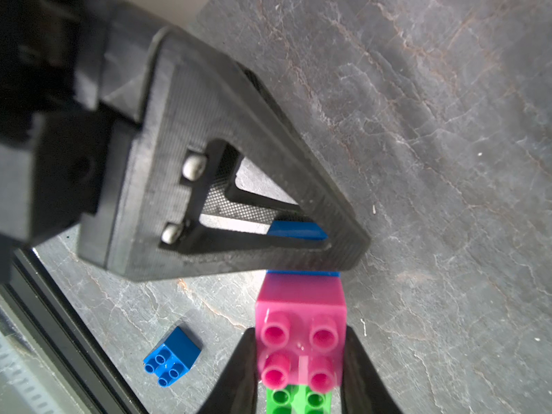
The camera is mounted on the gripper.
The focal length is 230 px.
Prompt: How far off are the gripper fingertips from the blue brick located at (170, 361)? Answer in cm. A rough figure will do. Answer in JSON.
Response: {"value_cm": 17}

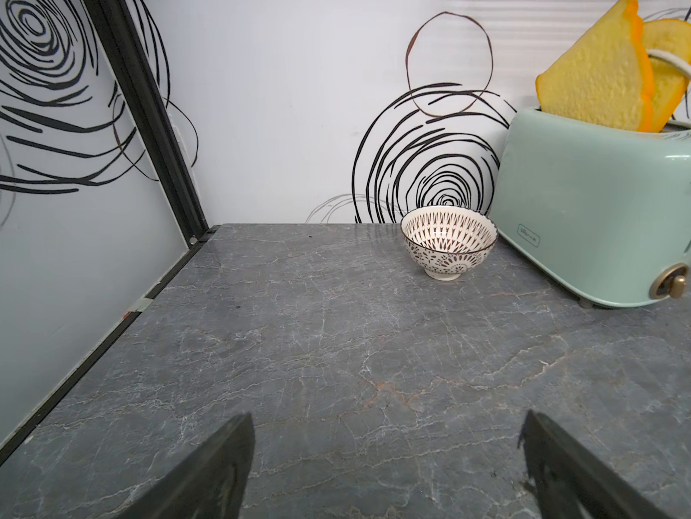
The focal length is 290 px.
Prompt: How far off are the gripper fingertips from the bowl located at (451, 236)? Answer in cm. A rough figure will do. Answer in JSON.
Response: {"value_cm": 32}

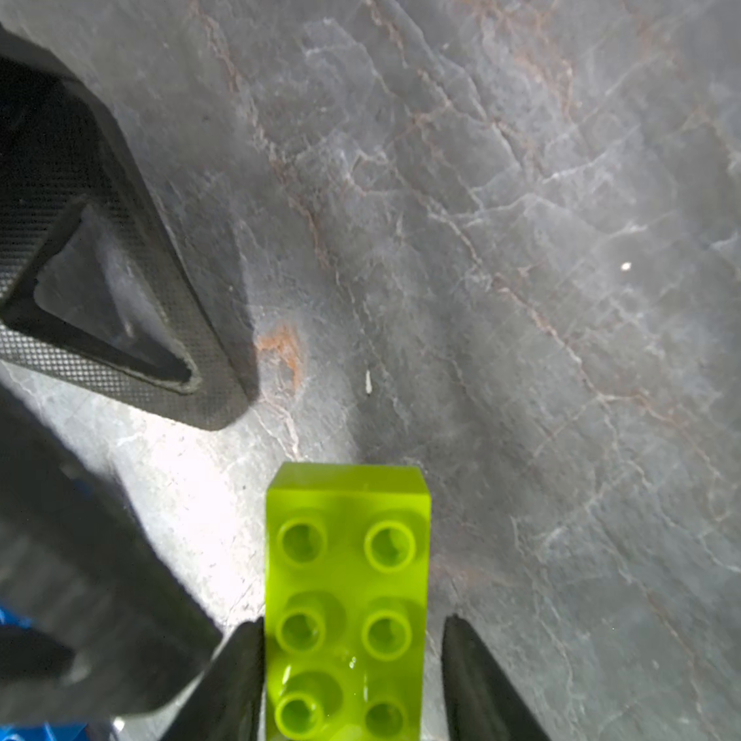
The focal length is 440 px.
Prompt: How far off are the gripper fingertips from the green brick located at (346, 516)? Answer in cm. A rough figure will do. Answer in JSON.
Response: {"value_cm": 3}

